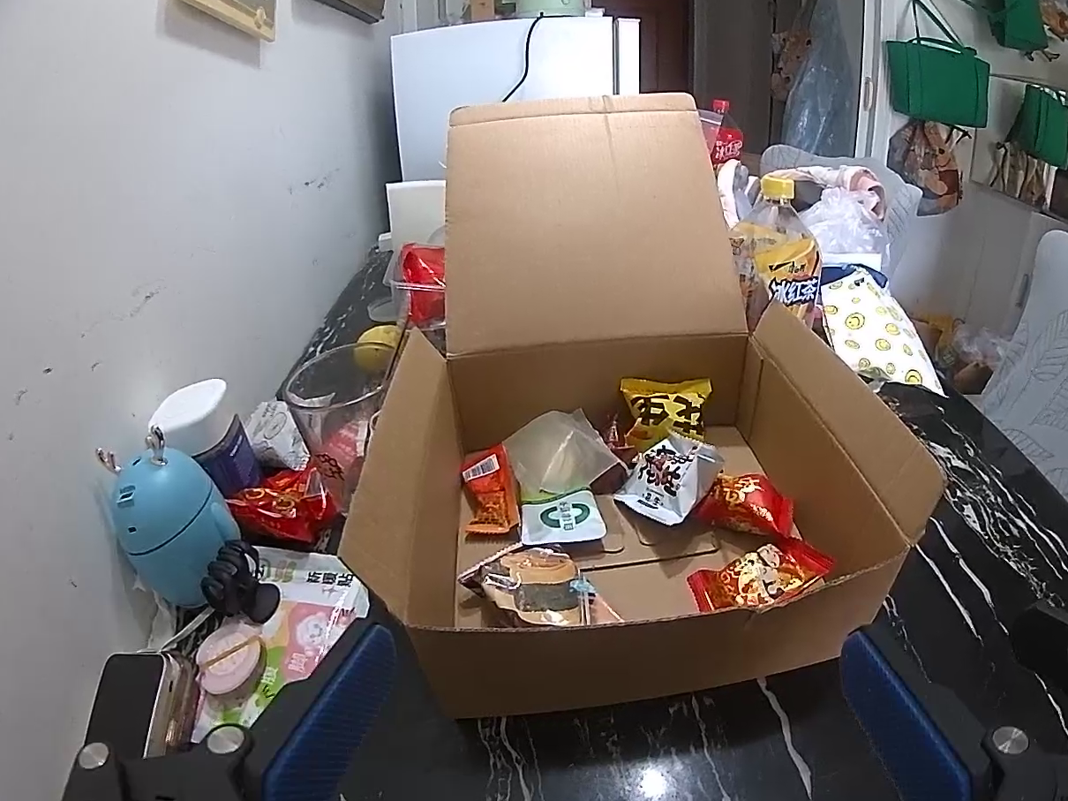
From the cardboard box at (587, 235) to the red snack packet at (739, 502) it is 9.2 inches.
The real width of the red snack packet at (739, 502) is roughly 1.5 inches.
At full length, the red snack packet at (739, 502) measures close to 2.2 inches.
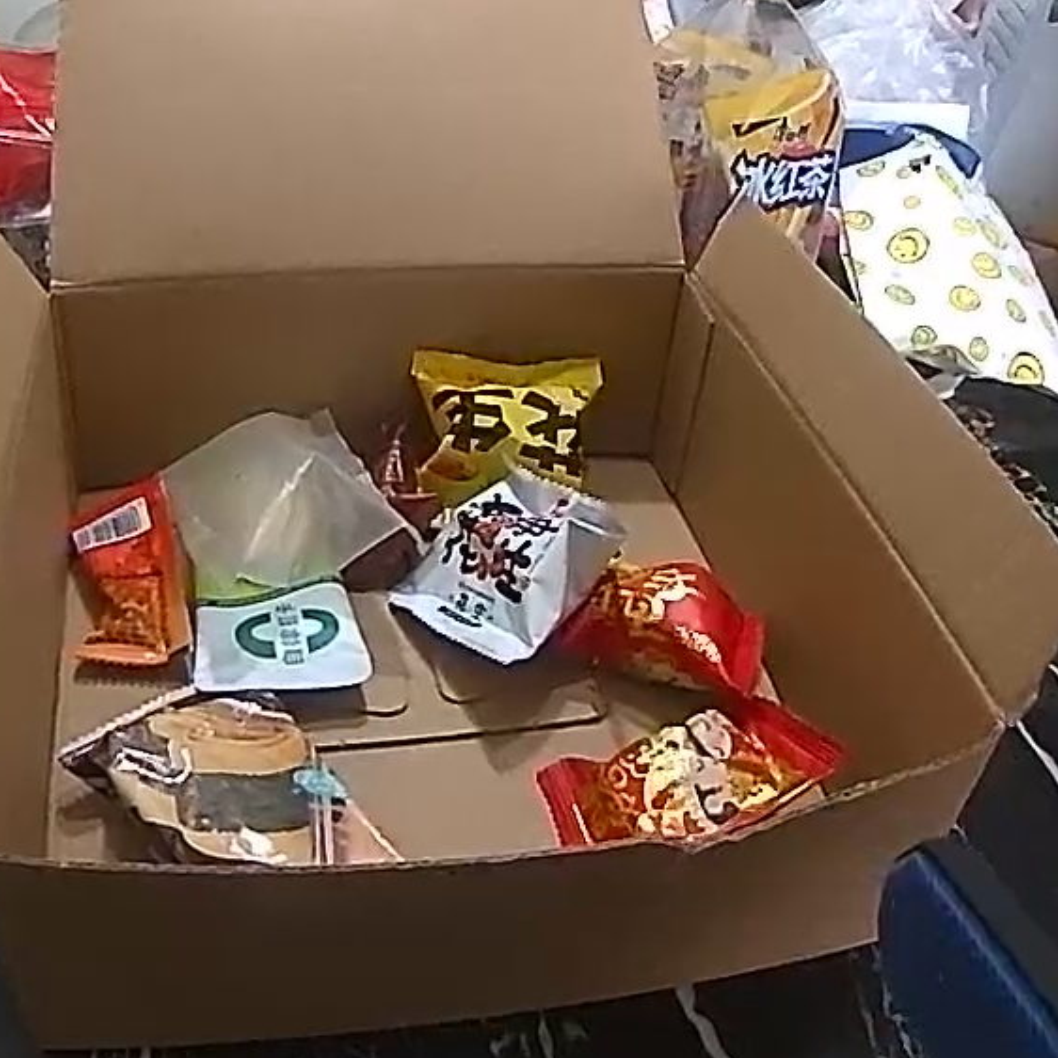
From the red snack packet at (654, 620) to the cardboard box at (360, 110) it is 8.2 inches.
